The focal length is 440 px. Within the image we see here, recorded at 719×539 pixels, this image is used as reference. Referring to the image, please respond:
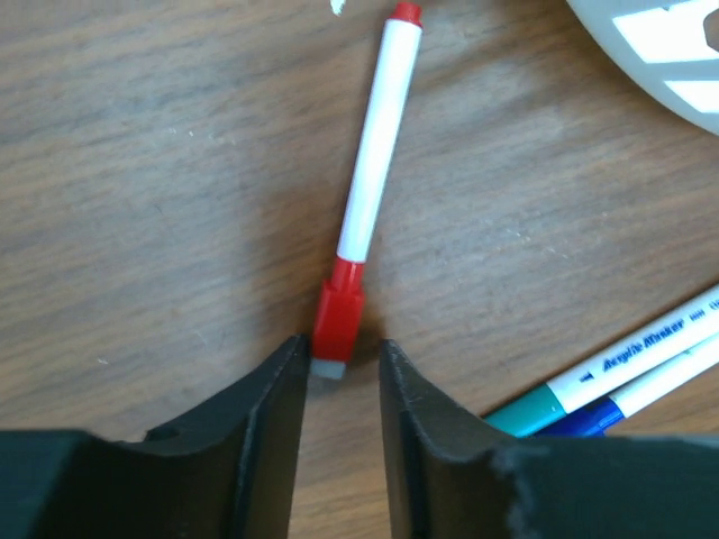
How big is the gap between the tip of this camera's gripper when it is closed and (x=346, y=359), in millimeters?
7

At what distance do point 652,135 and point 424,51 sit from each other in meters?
0.079

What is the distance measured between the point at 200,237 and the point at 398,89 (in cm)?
7.4

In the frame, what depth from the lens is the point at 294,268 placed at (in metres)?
0.142

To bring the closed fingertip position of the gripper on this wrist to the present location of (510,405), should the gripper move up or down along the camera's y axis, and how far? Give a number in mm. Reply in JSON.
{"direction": "down", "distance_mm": 26}

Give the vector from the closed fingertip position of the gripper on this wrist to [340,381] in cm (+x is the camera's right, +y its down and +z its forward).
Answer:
(-0.1, 1.5, 1.0)

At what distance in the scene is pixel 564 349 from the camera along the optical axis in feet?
0.539

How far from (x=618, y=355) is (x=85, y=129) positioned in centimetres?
18.9

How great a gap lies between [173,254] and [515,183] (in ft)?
0.362

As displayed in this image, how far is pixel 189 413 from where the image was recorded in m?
0.082

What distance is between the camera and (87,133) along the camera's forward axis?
12.2cm

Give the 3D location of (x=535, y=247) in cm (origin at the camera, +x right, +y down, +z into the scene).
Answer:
(5.7, -0.9, 14.8)

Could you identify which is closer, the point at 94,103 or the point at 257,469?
the point at 257,469

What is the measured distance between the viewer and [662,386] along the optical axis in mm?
164

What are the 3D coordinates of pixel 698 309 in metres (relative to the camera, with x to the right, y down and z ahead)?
(0.120, 0.013, 0.157)

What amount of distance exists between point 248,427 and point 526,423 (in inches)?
4.76

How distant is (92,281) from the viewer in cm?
13.6

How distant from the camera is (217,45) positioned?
0.118m

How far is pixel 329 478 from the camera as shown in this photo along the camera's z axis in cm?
17.4

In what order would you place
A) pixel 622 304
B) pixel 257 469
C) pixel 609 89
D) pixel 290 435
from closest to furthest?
pixel 257 469
pixel 290 435
pixel 609 89
pixel 622 304

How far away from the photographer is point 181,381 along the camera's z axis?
0.498ft

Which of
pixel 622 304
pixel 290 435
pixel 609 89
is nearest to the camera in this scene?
pixel 290 435

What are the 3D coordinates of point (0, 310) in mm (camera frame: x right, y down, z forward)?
(-115, 12, 136)

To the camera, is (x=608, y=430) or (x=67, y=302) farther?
(x=608, y=430)

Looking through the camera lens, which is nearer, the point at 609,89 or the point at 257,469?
the point at 257,469

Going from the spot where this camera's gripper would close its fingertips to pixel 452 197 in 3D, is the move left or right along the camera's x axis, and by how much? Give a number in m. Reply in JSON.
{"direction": "right", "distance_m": 0.035}

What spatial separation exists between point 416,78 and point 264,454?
4.17 inches
